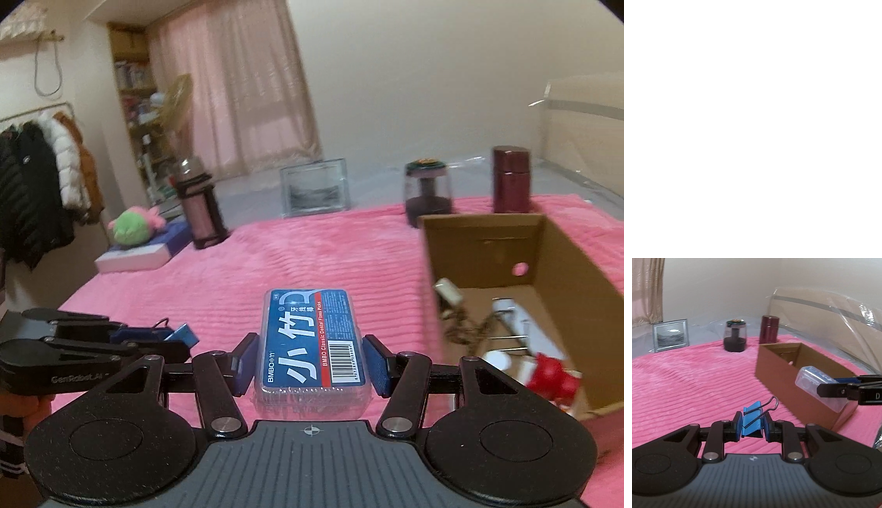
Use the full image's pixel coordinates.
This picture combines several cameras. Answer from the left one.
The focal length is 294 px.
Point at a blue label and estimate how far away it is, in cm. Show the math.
Location: (312, 344)
Opposite edges: (266, 338), (357, 338)
Span in the image = 357 - 266 = 91 px
True span ≈ 4.3 cm
Depth = focal length · true span / span in the image = 294 · 4.3 / 91 = 13.9 cm
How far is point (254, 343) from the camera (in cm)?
13.1
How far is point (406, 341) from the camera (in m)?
0.36
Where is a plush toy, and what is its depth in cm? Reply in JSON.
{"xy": [133, 231], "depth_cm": 85.4}
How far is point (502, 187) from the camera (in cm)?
59.9
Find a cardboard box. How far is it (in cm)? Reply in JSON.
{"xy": [487, 242], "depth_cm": 38.2}
